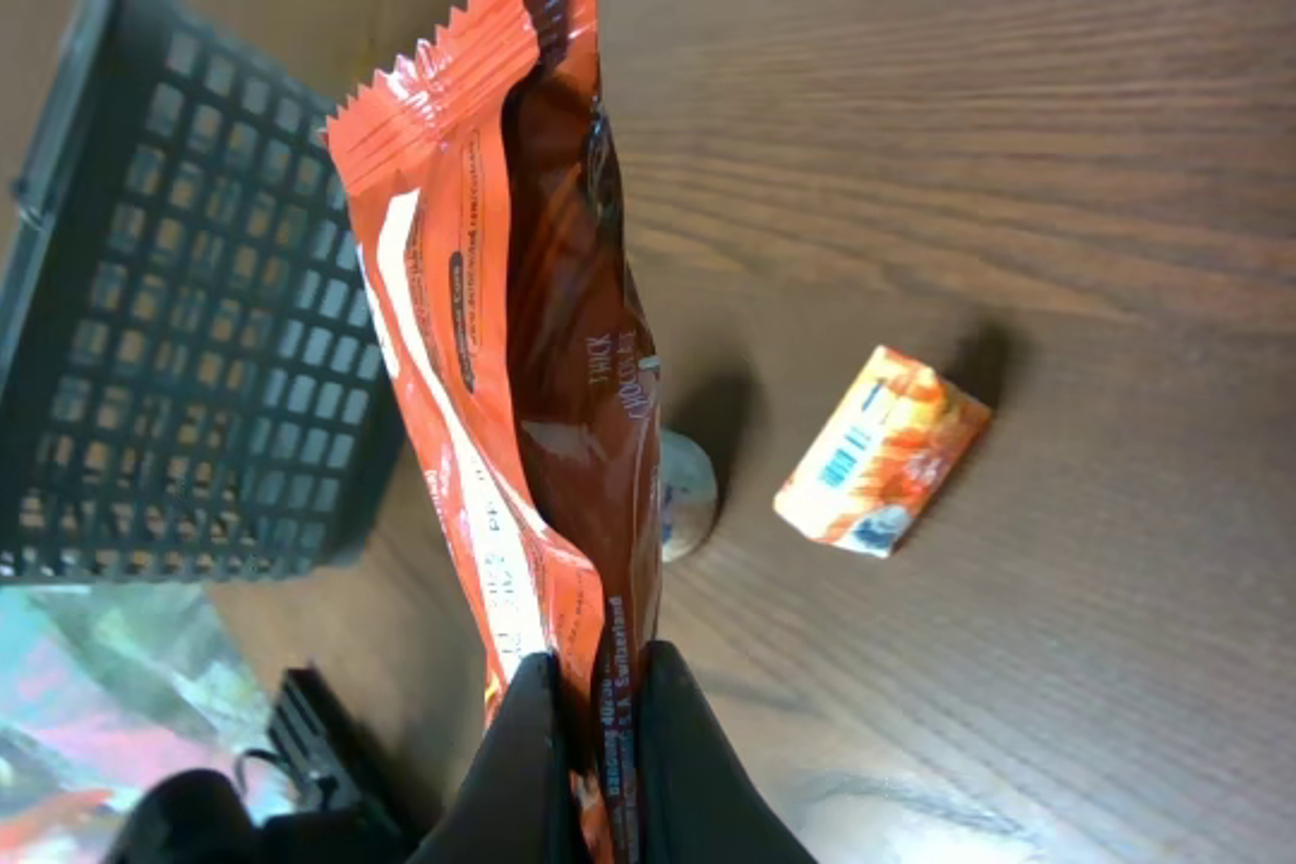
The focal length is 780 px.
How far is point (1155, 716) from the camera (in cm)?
24.2
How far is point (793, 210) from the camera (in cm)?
39.1
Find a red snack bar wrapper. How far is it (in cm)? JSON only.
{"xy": [464, 214], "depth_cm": 7.9}
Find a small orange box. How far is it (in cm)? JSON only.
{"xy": [908, 421], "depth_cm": 27.2}
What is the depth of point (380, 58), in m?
0.861
